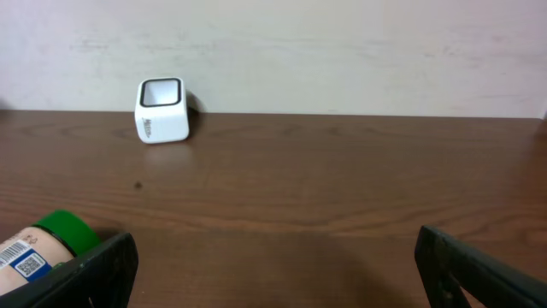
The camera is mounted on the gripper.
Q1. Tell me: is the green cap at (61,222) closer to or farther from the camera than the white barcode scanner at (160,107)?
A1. closer

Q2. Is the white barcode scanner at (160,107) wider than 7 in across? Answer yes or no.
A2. no

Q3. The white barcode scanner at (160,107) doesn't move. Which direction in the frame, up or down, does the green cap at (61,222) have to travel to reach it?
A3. up

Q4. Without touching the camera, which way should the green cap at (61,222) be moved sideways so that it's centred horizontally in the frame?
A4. right

